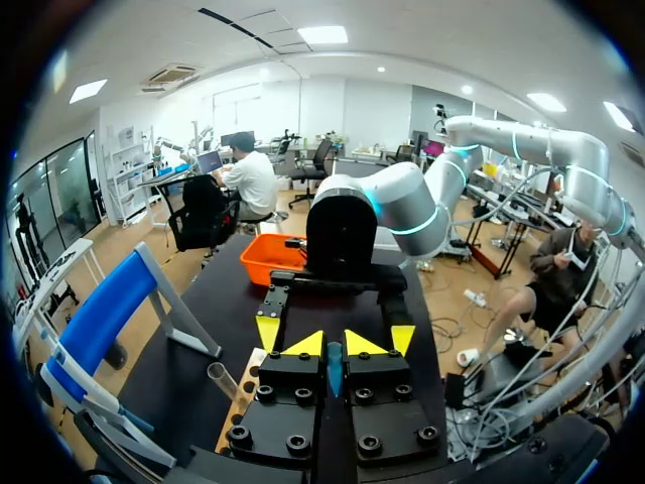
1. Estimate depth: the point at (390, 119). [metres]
4.163 metres.
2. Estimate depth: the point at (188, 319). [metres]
0.316 metres.
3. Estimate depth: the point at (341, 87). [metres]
3.831 metres.
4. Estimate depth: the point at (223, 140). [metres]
4.596 metres.
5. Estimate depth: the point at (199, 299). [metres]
0.504 metres.
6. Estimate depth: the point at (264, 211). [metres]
1.820 metres.
